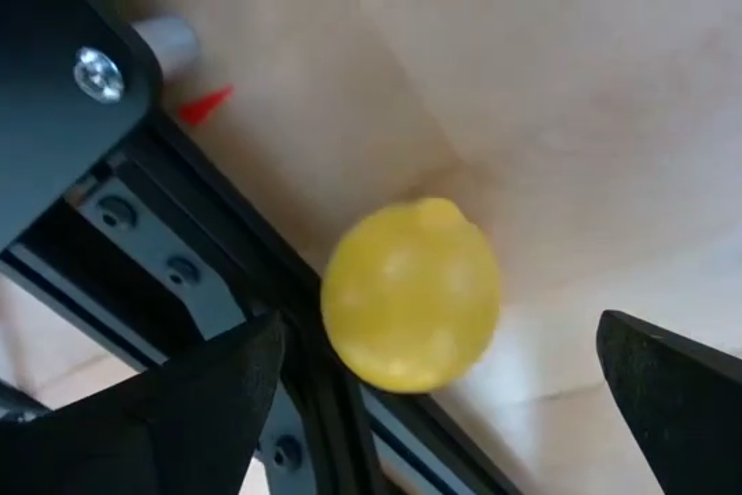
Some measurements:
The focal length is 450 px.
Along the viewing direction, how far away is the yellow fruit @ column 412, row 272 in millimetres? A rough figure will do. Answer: From where the picture was taken, the yellow fruit @ column 412, row 272 is about 93 millimetres away.
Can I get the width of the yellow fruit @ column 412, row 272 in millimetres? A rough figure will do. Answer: The breadth of the yellow fruit @ column 412, row 272 is about 42 millimetres.
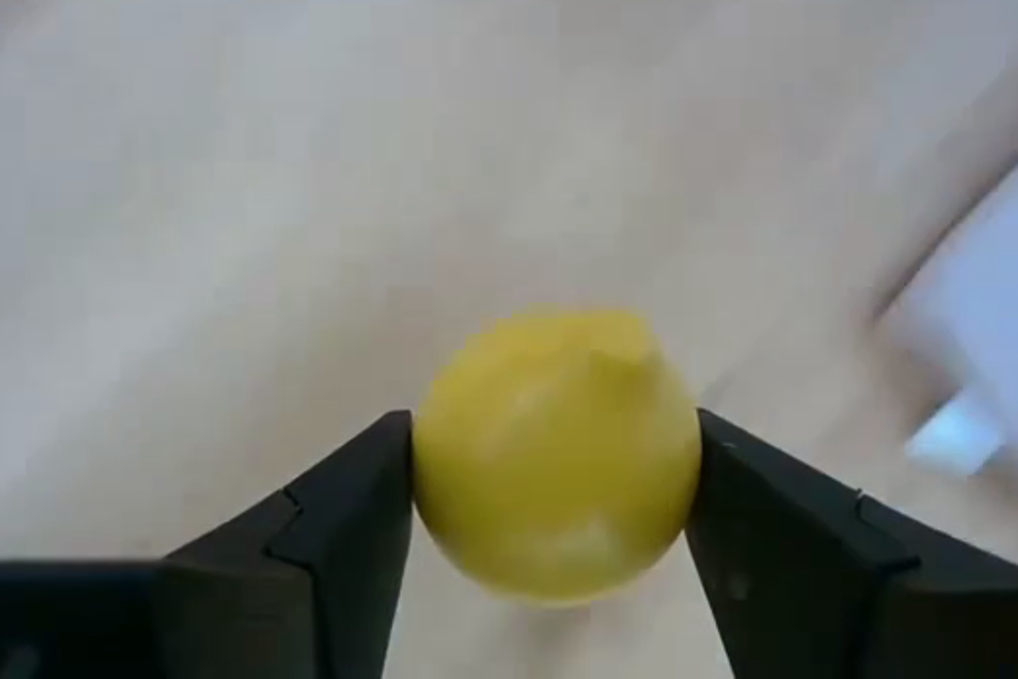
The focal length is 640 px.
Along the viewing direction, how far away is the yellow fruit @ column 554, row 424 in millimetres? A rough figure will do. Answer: From where the picture was taken, the yellow fruit @ column 554, row 424 is about 83 millimetres away.
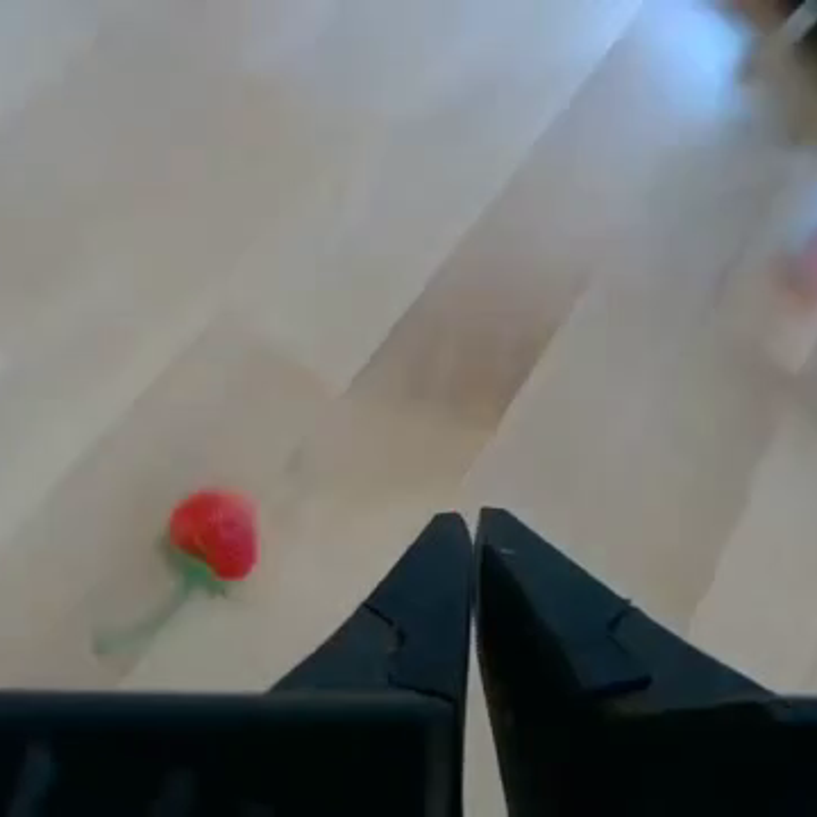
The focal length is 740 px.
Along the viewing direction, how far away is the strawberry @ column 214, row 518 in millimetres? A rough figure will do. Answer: From where the picture was taken, the strawberry @ column 214, row 518 is about 211 millimetres away.
